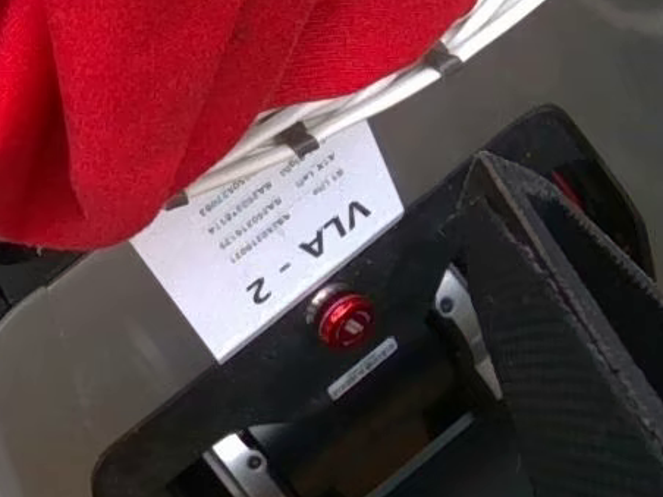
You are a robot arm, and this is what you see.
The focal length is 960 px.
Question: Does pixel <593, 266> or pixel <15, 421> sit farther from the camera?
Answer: pixel <15, 421>

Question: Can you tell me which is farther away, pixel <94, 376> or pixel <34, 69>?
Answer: pixel <94, 376>

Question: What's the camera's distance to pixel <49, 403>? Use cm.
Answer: 34

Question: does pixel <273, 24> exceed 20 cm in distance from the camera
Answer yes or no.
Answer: No

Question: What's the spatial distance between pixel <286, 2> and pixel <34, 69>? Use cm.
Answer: 3

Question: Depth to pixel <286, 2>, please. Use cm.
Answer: 11

